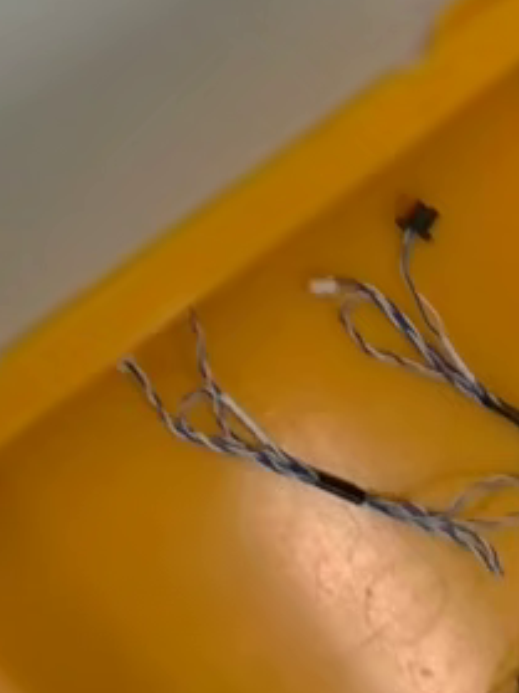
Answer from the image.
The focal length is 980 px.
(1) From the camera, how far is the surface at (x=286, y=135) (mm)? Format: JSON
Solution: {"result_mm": 303}
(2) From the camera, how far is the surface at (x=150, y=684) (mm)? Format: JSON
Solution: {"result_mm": 321}
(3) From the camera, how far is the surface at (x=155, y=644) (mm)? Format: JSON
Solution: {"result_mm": 319}
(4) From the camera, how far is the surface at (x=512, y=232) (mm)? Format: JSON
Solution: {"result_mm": 338}
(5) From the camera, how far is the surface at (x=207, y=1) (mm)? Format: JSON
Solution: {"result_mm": 286}
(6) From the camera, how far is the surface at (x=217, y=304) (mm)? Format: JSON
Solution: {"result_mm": 304}
